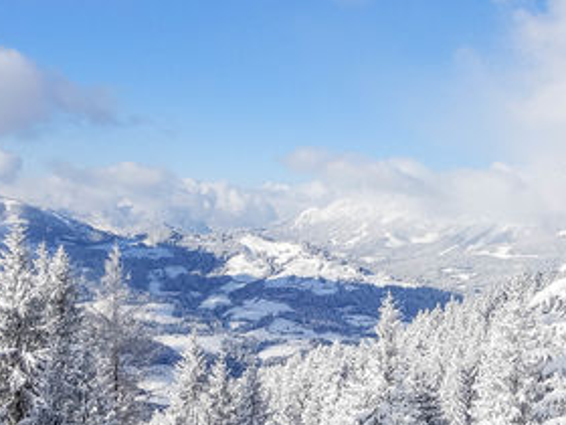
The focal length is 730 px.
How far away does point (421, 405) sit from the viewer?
43210 mm

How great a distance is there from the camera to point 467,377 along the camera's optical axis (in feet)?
223

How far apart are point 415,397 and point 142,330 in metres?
15.5

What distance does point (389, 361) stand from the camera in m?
37.2

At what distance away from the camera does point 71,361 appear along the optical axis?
2669 cm

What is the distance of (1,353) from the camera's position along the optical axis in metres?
28.2

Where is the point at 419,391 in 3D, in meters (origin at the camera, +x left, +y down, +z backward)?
(-8.22, 10.77, -42.75)

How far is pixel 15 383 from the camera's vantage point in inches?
1108

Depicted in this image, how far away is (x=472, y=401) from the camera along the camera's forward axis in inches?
2544

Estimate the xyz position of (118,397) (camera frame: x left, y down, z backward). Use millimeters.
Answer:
(7848, 8930, -35268)

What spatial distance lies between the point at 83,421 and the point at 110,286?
1194cm

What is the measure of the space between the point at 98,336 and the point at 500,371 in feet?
85.7

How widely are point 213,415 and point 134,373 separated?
8.56 meters

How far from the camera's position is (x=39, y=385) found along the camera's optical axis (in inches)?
1025

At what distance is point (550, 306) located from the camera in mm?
11142

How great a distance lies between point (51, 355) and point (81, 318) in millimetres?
8478

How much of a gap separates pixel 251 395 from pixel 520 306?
19.2 m

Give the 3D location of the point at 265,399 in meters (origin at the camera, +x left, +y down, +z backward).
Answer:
(0.98, 10.92, -42.04)
